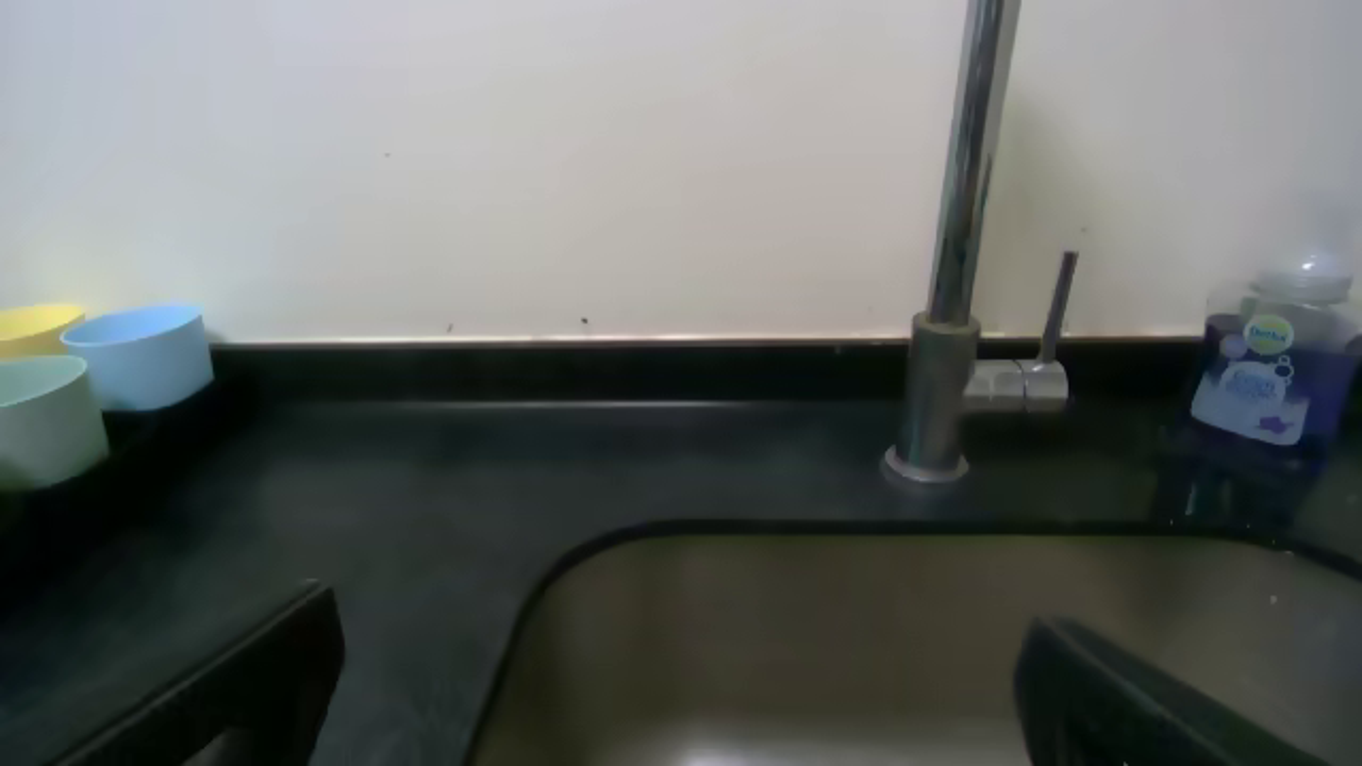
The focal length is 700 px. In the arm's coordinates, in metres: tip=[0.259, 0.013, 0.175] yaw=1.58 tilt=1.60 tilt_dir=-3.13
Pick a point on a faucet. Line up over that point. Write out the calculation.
Faucet: pixel (958, 384)
Spot straight below the gripper: below the picture
Offset right in the picture ≈ 0.149 m
Offset up in the picture ≈ 0.292 m
Picture right, in the arm's axes = (cos(yaw), sin(yaw)) = (cos(1.58), sin(1.58)) = (-0.009, 1.000)
Picture up, in the arm's axes = (-sin(yaw), cos(yaw)) = (-1.000, -0.009)
Move = offset right × picture right + offset up × picture up = 0.149 × (-0.009, 1.000) + 0.292 × (-1.000, -0.009) = (-0.293, 0.146) m
Goal = tip + move = (0.259, 0.013) + (-0.293, 0.146) = (-0.034, 0.159) m
Length of the move = √((-0.293)² + 0.146²) = 0.327 m
Lined up to begin with (within 0.02 m)? 0.327 ≥ 0.02, so no
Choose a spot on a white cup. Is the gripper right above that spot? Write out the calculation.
White cup: pixel (54, 443)
Spot straight below the gripper: below the picture
Offset right in the picture ≈ -0.352 m
Offset up in the picture ≈ 0.245 m
Picture right, in the arm's axes = (cos(yaw), sin(yaw)) = (cos(1.58), sin(1.58)) = (-0.009, 1.000)
Picture up, in the arm's axes = (-sin(yaw), cos(yaw)) = (-1.000, -0.009)
Move = offset right × picture right + offset up × picture up = -0.352 × (-0.009, 1.000) + 0.245 × (-1.000, -0.009) = (-0.242, -0.354) m
Goal = tip + move = (0.259, 0.013) + (-0.242, -0.354) = (0.017, -0.341) m
Length of the move = √((-0.242)² + (-0.354)²) = 0.429 m
Lined up (within 0.02 m)? 0.429 ≥ 0.02, so no
